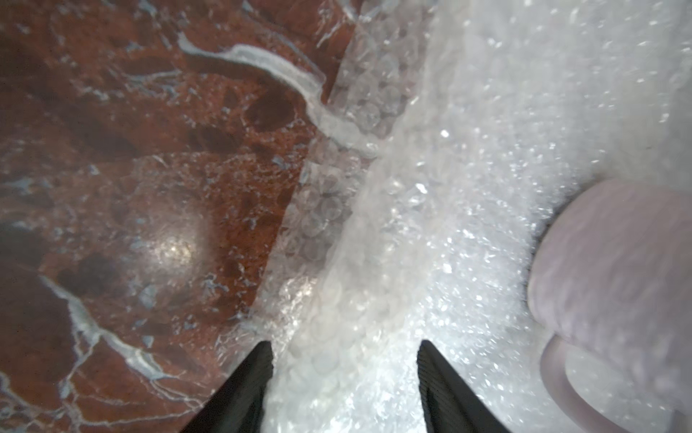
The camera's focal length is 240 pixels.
- What's the distance between the gripper's fingertips and the mug located at (611, 268), in meters?
- approx. 0.140 metres
- Camera frame question: should the TCP go up or down to point at the bubble wrap located at (549, 104)?
- up
- How far must the jaws travel forward to reach the level of the bubble wrap located at (549, 104), in meters?
- approx. 0.079 metres
- What lateral offset do the fingertips have to make up to be aligned with the bubble wrap located at (549, 104), in meters?
- right: 0.110 metres
